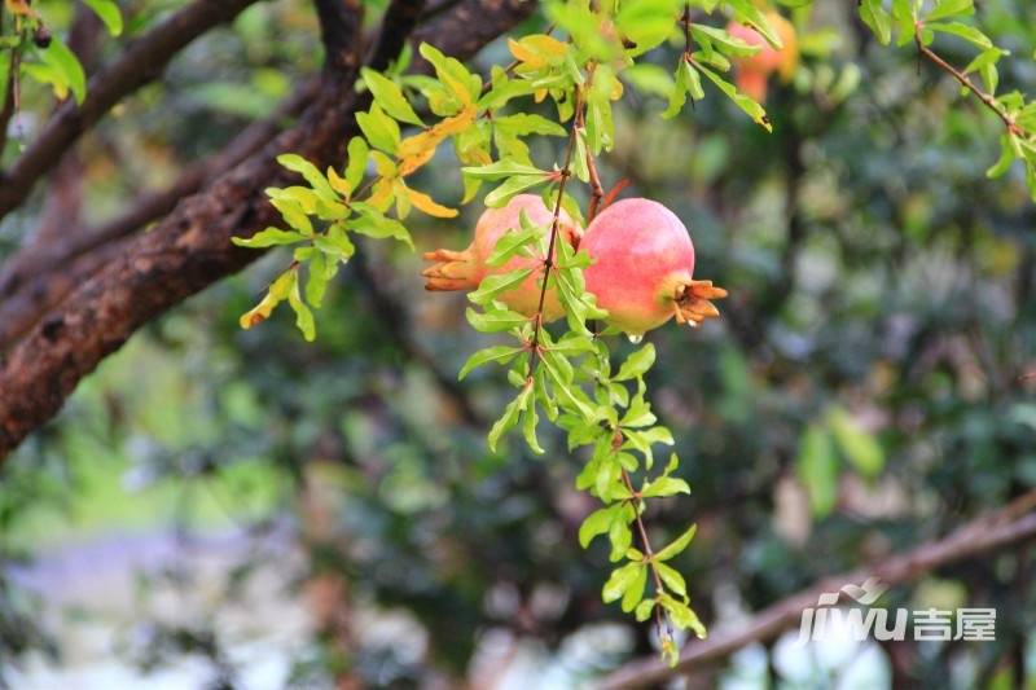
the pink pomegranate at pixel (483, 249) length	0.1 m.
distance between the leaf stem at pixel (553, 225) and the tree branch at pixel (966, 83)	0.3 m.
the leaf stem at pixel (553, 225) z-depth	1.2 m.
